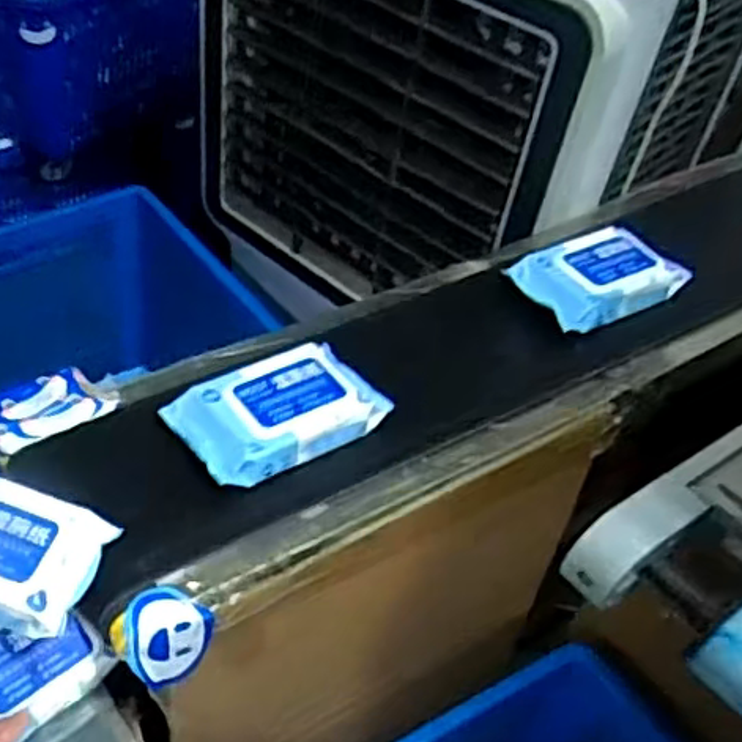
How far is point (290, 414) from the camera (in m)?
0.804
